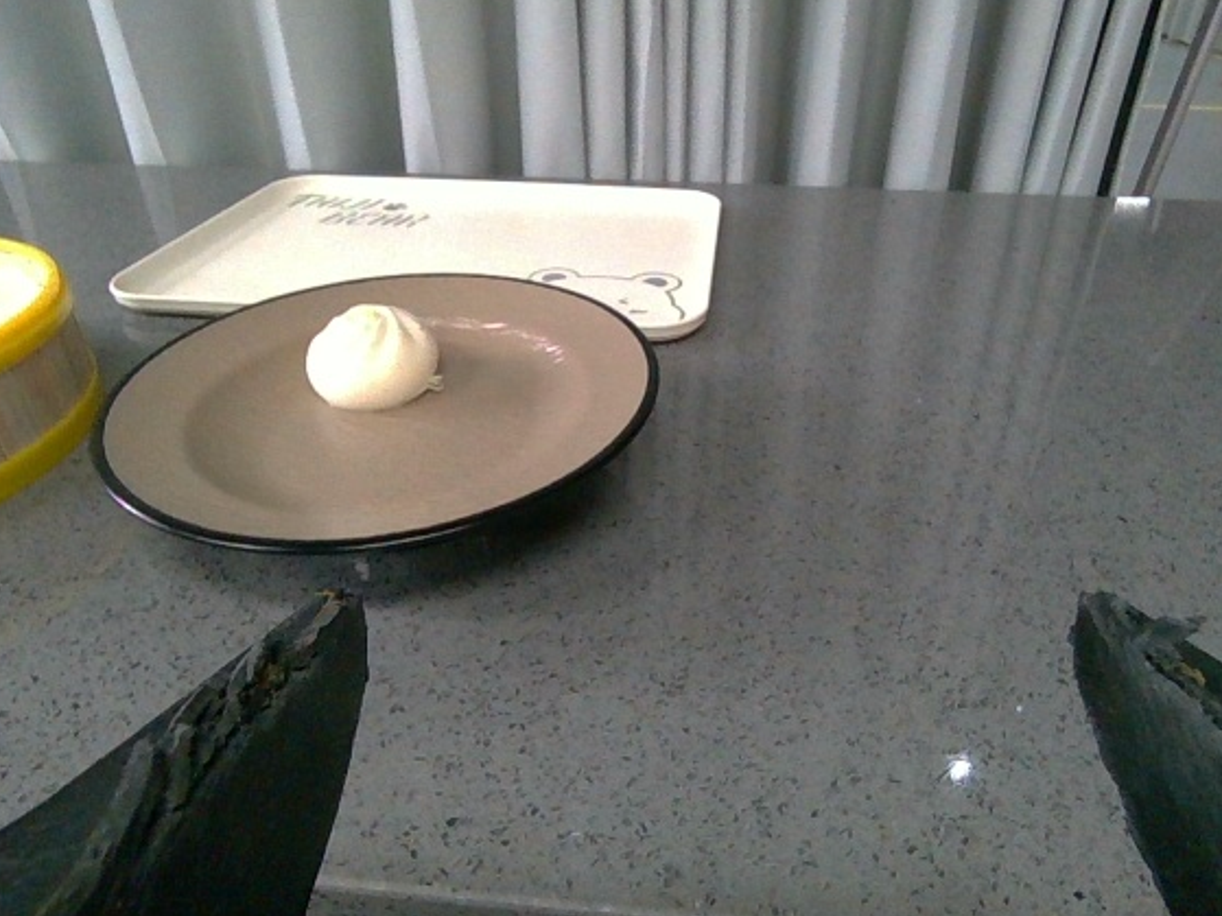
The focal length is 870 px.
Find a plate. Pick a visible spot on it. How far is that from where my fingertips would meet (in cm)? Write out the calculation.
Where the fingertips would meet: at (698, 615), depth ≈ 10.0 cm
Plate: at (219, 442), depth ≈ 35.6 cm
Ahead = object depth − fingertip depth = 35.6 − 10.0 = 25.6 cm
Right of the fingertips ≈ -17.6 cm
Down from the fingertips ≈ -1.3 cm
Distance = √(ahead² + right² + down²) = √(25.6² + (-17.6)² + (-1.3)²) = 31.1 cm
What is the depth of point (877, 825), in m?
0.240
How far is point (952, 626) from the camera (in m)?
0.307
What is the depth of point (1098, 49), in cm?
71.0
